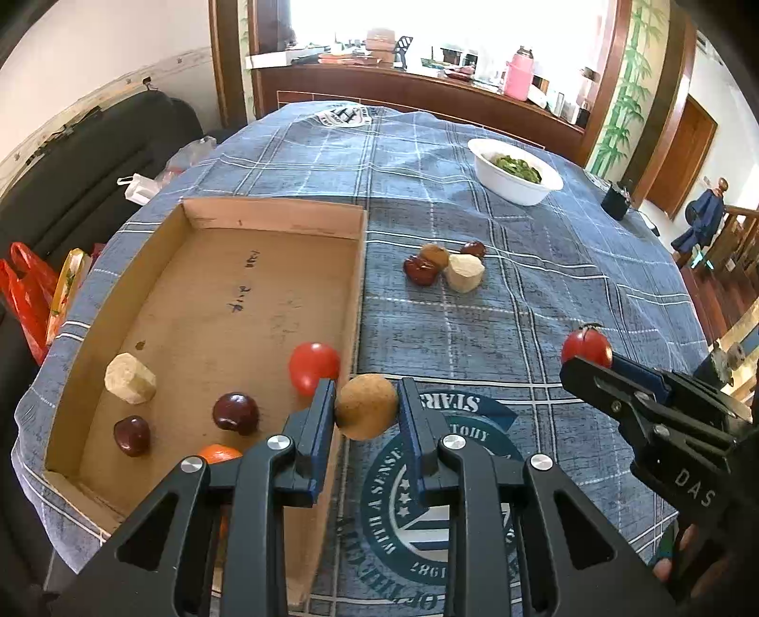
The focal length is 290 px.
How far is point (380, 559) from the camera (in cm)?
12.7
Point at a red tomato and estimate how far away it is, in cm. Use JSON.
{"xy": [312, 360], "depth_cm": 17.5}
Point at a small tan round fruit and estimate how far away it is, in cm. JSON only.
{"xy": [367, 401], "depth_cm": 10.8}
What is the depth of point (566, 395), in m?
0.20
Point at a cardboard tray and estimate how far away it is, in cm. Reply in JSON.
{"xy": [170, 311], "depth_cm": 21.5}
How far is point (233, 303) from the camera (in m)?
0.23
